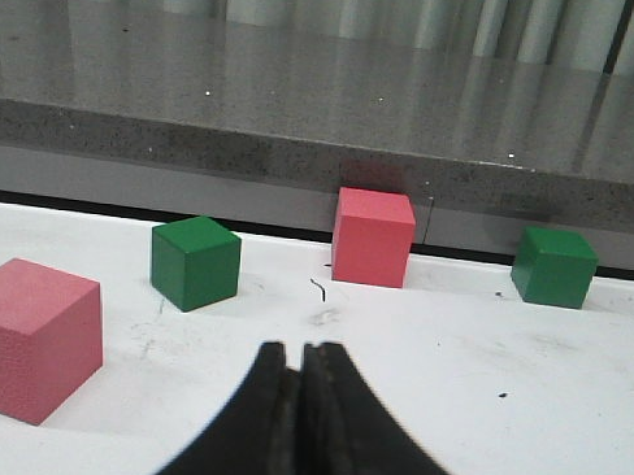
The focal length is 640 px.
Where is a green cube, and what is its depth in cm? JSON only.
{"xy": [195, 261], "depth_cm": 44.3}
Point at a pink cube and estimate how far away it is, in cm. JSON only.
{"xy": [22, 338], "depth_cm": 31.7}
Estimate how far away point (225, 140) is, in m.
0.550
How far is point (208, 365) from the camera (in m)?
0.406
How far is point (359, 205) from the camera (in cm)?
51.8
